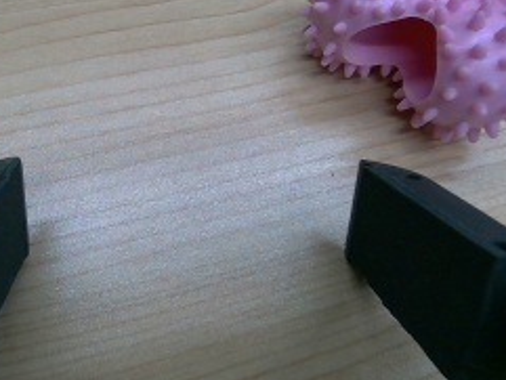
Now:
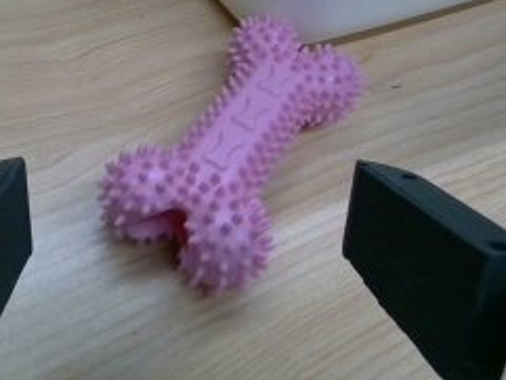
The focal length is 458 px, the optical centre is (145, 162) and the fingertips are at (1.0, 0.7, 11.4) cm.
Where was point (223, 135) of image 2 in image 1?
out of view
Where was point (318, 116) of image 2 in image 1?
out of view
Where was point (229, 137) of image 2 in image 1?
out of view
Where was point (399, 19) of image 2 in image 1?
out of view
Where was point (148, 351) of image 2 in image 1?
[336, 200]
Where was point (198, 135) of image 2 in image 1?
out of view
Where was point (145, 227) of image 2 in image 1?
[362, 51]
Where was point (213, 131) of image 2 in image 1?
out of view
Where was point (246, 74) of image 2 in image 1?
out of view
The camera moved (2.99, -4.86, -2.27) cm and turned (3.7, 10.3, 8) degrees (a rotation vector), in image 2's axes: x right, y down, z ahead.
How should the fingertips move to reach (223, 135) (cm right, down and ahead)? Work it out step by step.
Match in image 1: out of view, so can't triangulate
Depth ≈ 15.3 cm
Right of the camera = (x − centre x) × depth / focal length = (223 − 145) × 15.3 / 458 = 2.6 cm
Down from the camera = (y − centre y) × depth / focal length = (135 − 162) × 15.3 / 458 = -0.9 cm
From the fingertips = (right, down, depth) − fingertips = (2.6, -0.9, 15.3) − (1.0, 0.7, 11.4) = (1.6, -1.6, 3.9) cm
Between the fingers? no
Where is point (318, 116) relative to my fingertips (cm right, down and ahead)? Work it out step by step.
Match in image 1: out of view, so can't triangulate
Depth ≈ 18.2 cm
Right of the camera = (x − centre x) × depth / focal length = (318 − 145) × 18.2 / 458 = 6.9 cm
Down from the camera = (y − centre y) × depth / focal length = (116 − 162) × 18.2 / 458 = -1.8 cm
From the fingertips = (right, down, depth) − fingertips = (6.9, -1.8, 18.2) − (1.0, 0.7, 11.4) = (5.9, -2.5, 6.8) cm
Between the fingers? no
